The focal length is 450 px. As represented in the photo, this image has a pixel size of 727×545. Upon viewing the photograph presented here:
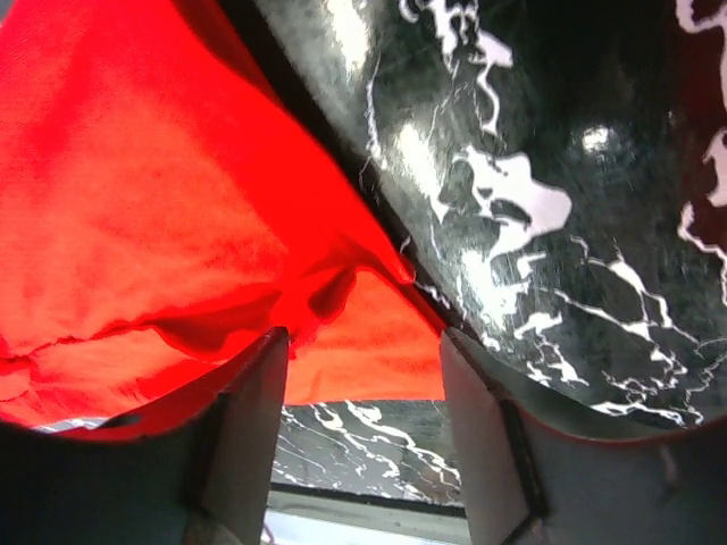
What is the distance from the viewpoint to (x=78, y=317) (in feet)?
0.876

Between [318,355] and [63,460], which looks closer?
[63,460]

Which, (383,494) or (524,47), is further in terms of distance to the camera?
(383,494)

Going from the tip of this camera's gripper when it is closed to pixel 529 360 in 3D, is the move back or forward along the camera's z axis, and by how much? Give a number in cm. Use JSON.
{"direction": "forward", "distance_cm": 4.7}

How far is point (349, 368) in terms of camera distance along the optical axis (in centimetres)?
22.5

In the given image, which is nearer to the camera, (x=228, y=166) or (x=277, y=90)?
(x=277, y=90)

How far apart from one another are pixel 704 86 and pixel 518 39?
42mm

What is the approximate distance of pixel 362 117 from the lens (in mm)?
124

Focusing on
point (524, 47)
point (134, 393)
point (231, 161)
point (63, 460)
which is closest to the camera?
point (63, 460)

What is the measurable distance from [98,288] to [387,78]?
0.203 m

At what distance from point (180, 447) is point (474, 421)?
0.066 m

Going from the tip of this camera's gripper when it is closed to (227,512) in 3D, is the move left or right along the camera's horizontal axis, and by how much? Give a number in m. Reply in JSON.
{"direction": "left", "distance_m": 0.026}

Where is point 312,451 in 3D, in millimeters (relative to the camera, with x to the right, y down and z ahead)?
(-49, 155, 395)

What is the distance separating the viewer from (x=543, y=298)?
0.533 feet

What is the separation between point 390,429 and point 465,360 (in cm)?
20.9

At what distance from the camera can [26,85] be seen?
0.472 feet

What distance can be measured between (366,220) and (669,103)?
8.7 cm

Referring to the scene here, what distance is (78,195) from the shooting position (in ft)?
0.602

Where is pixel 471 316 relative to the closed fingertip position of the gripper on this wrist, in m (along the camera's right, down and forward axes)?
(0.044, -0.003, 0.033)

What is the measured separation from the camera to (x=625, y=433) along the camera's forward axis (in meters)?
0.065

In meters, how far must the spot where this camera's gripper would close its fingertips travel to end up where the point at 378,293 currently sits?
0.029

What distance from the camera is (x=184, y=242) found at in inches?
7.37

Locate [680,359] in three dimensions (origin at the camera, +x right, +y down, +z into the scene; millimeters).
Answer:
(121, 32, 170)

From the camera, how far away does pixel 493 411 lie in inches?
3.49

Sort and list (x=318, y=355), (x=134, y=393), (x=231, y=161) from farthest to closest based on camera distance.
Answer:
(x=134, y=393), (x=318, y=355), (x=231, y=161)

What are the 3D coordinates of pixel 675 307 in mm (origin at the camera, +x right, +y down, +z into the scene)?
(104, 10, 150)

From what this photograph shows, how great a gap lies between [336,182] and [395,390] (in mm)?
129
